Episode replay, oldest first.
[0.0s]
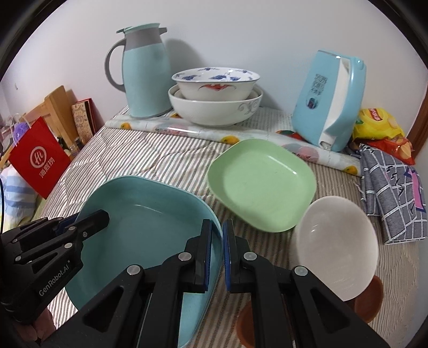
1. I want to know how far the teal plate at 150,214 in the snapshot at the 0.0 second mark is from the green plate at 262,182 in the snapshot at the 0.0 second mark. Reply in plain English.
About 17.0 cm, straight-line.
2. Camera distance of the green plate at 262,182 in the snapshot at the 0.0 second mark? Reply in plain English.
About 24.7 cm.
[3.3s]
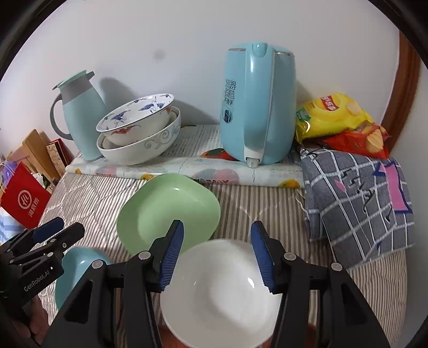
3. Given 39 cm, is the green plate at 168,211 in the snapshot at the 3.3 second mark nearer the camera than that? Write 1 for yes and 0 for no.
1
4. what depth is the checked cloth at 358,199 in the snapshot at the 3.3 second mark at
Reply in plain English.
Estimated at 18.4 cm.
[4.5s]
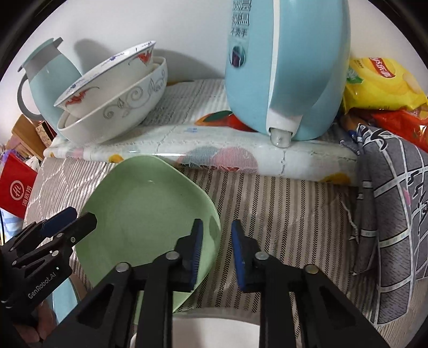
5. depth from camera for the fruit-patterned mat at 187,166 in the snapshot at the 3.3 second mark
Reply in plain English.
Close to 27.8 cm.
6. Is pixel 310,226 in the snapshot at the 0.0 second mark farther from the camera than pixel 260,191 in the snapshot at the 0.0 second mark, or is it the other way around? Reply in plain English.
Pixel 260,191 in the snapshot at the 0.0 second mark, I'd say.
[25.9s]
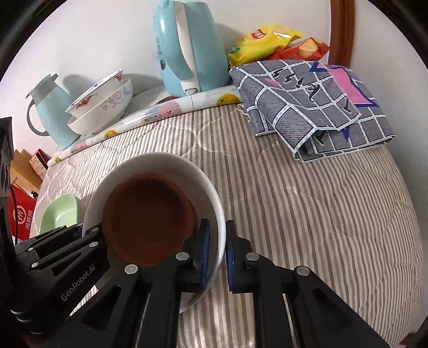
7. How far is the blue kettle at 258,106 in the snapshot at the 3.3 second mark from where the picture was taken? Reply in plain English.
Somewhere near 16.1 cm.
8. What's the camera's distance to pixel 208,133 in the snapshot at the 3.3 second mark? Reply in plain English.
It's 37.4 cm away.
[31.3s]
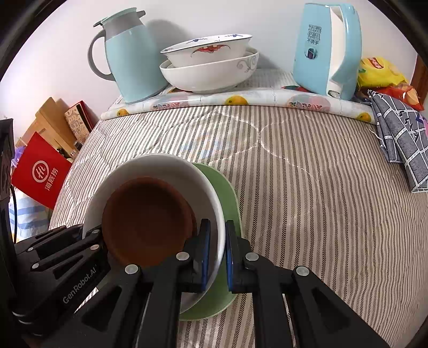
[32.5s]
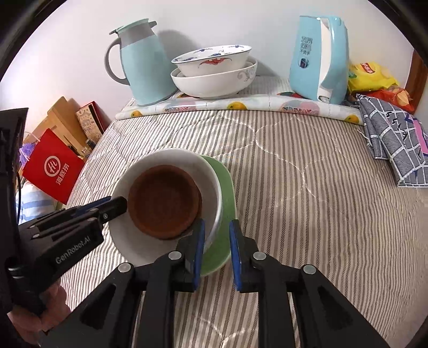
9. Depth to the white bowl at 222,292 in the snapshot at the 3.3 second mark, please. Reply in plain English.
It's 16.8 cm away.
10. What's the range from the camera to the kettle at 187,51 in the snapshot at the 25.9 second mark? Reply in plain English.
The kettle at 187,51 in the snapshot at the 25.9 second mark sits about 20.8 cm away.
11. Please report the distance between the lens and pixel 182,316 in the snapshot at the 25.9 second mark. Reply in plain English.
Pixel 182,316 in the snapshot at the 25.9 second mark sits about 12.4 cm away.
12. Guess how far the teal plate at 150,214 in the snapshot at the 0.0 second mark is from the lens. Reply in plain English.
Roughly 14.9 cm.
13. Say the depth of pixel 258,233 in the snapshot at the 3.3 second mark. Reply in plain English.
It's roughly 9.7 cm from the lens.
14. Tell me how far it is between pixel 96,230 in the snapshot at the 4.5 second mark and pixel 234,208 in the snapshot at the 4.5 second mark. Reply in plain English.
15.5 cm or so.
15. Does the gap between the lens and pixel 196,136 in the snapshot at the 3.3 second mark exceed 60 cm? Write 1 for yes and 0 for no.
0
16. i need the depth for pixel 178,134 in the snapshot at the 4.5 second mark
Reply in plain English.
Around 17.0 cm.
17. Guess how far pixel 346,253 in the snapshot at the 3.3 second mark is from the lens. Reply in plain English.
That's 13.7 cm.
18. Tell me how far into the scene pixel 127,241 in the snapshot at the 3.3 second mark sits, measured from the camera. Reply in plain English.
Pixel 127,241 in the snapshot at the 3.3 second mark sits about 19.8 cm away.
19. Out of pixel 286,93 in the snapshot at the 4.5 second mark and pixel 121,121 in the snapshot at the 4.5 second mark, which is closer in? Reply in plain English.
Pixel 286,93 in the snapshot at the 4.5 second mark is closest.
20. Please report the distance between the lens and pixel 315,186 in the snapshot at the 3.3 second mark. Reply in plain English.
Roughly 19.4 cm from the viewpoint.
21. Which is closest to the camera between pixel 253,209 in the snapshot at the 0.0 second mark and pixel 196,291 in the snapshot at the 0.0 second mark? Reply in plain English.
That would be pixel 196,291 in the snapshot at the 0.0 second mark.
